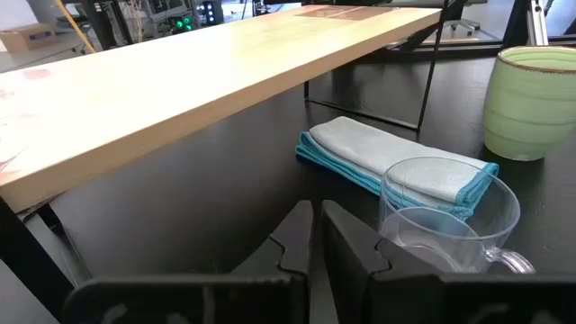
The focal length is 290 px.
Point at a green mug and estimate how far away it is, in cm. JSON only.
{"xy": [531, 94], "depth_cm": 27.9}
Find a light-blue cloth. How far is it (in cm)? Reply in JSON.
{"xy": [310, 149], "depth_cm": 35.6}
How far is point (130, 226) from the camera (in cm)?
28.7
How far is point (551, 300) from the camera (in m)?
0.036
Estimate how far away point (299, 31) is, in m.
0.280
